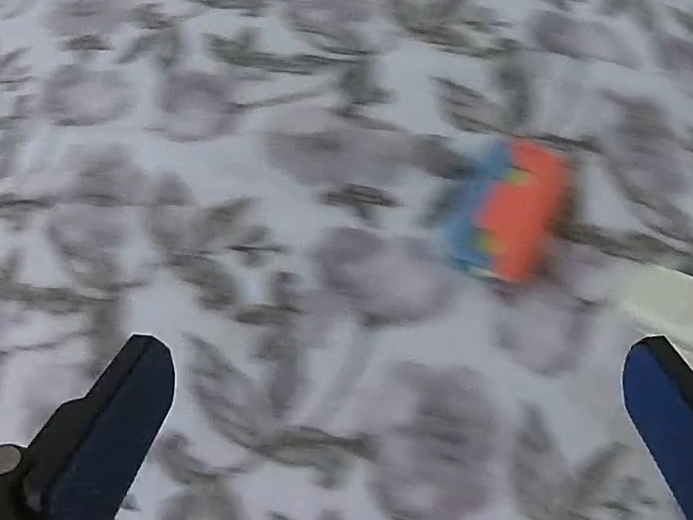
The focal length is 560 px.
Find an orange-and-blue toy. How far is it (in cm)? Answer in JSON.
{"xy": [506, 209], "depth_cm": 25.6}
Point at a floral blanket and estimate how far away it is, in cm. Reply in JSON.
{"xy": [181, 78], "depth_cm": 30.8}
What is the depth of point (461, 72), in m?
0.312
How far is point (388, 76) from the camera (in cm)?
31.0
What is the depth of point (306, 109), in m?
0.299
